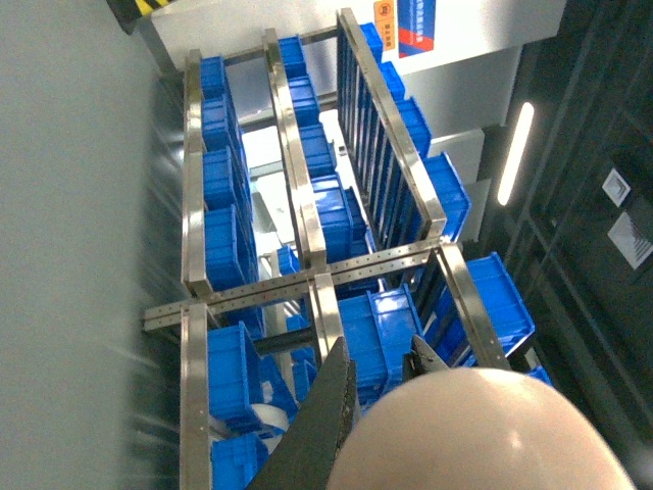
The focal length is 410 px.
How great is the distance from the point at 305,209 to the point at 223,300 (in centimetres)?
57.1

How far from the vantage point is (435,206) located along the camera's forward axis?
1.844 meters

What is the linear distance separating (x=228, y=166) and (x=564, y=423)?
2.338 meters

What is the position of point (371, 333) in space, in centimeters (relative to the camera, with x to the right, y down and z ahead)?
(13.6, 31.4, 164.3)

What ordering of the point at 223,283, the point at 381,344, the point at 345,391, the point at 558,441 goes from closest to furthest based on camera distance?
the point at 558,441
the point at 345,391
the point at 381,344
the point at 223,283

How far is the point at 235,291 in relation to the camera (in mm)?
1922

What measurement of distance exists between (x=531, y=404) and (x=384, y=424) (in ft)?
0.080

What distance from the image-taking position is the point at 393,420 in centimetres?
7.0

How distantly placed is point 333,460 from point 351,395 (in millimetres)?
23

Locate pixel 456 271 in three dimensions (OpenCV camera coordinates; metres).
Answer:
(0.483, 0.067, 1.674)

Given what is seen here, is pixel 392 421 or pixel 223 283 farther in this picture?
pixel 223 283

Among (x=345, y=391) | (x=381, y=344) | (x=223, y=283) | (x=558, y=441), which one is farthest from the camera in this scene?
(x=223, y=283)

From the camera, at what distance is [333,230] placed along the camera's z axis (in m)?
1.914

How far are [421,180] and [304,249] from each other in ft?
2.093

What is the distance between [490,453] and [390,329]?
1.620 m

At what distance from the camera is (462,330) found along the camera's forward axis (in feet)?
5.648

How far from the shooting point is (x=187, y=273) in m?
1.853

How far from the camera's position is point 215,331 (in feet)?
5.632

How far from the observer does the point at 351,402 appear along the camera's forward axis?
0.088 m

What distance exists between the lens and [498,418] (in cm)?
6.5

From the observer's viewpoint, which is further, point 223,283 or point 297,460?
point 223,283

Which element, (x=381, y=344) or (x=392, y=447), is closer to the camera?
(x=392, y=447)

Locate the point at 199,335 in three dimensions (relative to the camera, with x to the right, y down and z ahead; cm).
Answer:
(-57.0, 33.3, 169.1)
